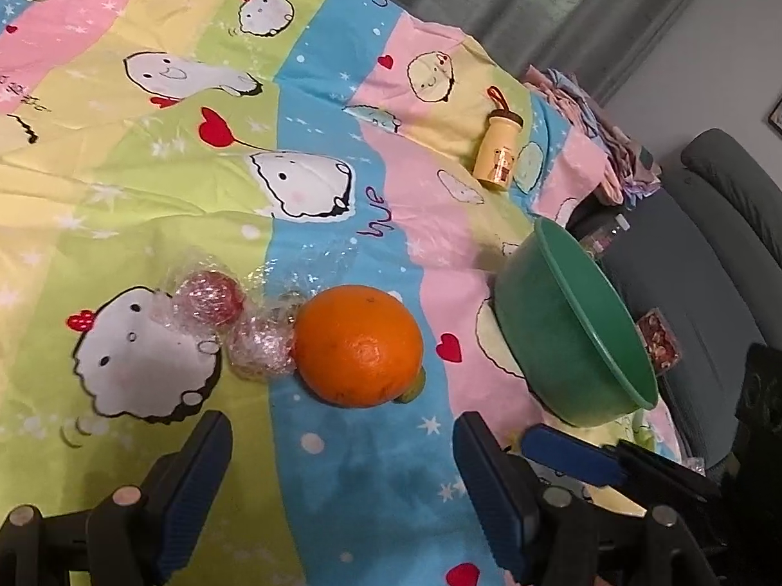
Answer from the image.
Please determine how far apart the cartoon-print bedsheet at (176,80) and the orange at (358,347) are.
36.2 cm
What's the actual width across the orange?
6.2 cm
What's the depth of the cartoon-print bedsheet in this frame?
33.4 cm
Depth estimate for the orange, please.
17.0 cm
